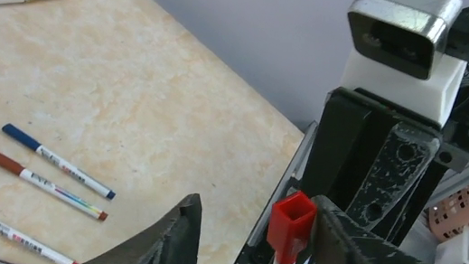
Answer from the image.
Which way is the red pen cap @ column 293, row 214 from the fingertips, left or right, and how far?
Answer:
Right 13 mm.
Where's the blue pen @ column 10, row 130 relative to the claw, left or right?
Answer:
Left.
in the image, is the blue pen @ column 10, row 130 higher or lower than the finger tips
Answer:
Higher.
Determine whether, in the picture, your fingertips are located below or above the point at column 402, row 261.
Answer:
Above.
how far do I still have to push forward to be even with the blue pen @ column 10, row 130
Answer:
~191 mm.
